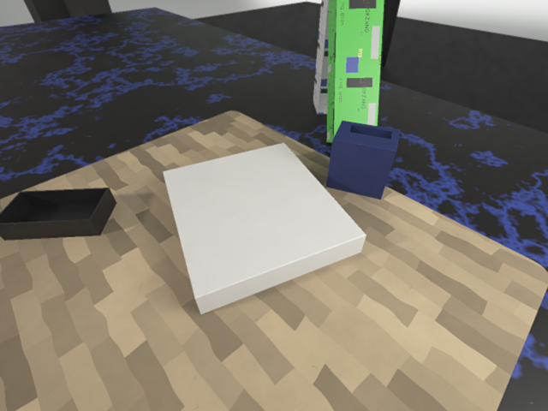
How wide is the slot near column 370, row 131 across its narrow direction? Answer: approx. 0.7 inches
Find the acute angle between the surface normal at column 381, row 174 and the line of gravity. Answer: approx. 90°
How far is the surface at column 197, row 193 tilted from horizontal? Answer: approx. 0°
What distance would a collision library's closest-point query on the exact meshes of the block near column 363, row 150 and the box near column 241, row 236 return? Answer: approx. 0.9 inches
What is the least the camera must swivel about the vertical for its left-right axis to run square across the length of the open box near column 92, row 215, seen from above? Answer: approx. 87°
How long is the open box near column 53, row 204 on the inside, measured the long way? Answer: approx. 3.7 inches
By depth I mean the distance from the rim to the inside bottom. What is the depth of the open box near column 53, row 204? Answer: approx. 0.9 inches
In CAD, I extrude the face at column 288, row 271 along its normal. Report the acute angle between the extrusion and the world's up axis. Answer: approx. 90°
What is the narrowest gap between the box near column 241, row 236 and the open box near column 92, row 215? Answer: approx. 2.4 inches
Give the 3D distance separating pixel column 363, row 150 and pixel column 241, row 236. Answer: approx. 6.3 inches
